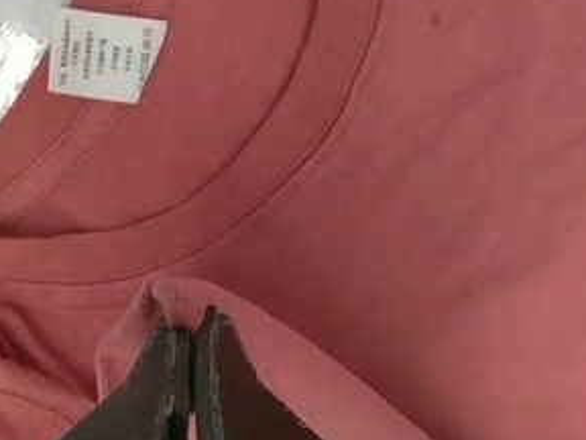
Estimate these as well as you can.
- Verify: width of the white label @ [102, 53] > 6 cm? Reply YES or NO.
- NO
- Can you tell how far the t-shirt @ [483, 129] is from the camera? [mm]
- 269 mm
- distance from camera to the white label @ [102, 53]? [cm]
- 24.6 cm
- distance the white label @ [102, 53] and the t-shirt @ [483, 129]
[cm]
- 12.9 cm
